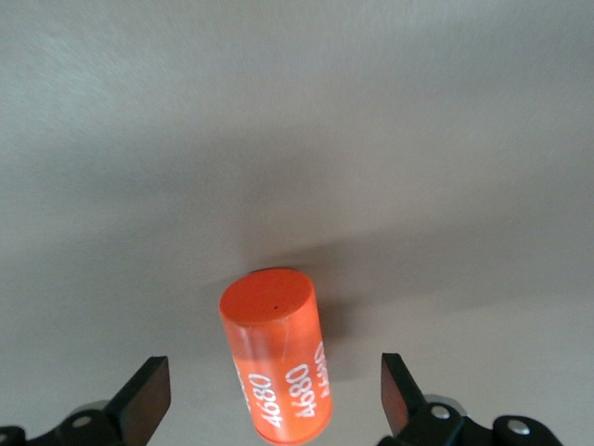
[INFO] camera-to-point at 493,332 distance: 8.0 inches
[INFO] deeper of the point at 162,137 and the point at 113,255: The point at 113,255
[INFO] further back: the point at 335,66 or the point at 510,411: The point at 510,411
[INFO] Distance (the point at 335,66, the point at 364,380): 7.0 inches
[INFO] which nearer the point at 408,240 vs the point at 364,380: The point at 408,240
